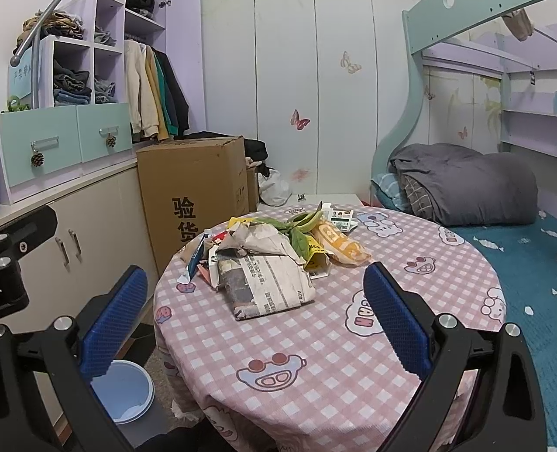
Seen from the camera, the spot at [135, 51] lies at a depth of 100.8 centimetres.
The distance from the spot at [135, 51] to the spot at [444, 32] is 156.3 centimetres.
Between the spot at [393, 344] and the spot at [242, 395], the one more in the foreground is the spot at [393, 344].
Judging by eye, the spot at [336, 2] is 125.2 centimetres from the camera.
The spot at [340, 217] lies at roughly 52.4 centimetres from the camera.
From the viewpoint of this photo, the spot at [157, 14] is 124.1 centimetres away.
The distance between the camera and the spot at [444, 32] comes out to 86.4 centimetres.
